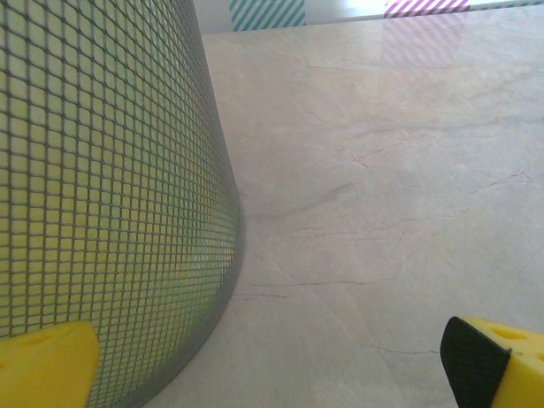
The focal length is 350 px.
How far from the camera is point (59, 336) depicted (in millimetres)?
77

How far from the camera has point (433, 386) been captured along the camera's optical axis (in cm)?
14.4

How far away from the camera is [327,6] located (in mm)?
390

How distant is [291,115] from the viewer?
281mm

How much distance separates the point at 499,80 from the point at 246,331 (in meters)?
0.267

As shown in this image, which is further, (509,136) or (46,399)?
(509,136)

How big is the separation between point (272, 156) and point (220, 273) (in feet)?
0.349

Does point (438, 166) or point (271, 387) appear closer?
point (271, 387)

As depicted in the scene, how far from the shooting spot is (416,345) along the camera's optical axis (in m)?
0.155

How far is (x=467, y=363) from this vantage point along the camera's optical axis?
84 mm

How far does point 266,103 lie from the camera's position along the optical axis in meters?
0.298

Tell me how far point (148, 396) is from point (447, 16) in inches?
16.26

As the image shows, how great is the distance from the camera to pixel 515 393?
6.9 cm

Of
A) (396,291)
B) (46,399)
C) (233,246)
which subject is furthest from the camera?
(233,246)

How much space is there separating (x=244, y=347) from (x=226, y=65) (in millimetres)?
285

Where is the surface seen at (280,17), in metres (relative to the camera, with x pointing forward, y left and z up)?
(0.403, -0.010, 0.217)

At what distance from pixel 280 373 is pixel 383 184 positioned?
0.128 m

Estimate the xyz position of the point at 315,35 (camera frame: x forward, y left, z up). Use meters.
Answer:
(0.368, -0.046, 0.178)

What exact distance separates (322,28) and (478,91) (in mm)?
183

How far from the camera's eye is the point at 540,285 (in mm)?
165

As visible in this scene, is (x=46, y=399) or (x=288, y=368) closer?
(x=46, y=399)

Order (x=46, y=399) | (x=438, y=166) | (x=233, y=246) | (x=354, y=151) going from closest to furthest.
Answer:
(x=46, y=399), (x=233, y=246), (x=438, y=166), (x=354, y=151)

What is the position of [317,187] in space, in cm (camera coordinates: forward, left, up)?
(22.6, -3.0, 1.1)
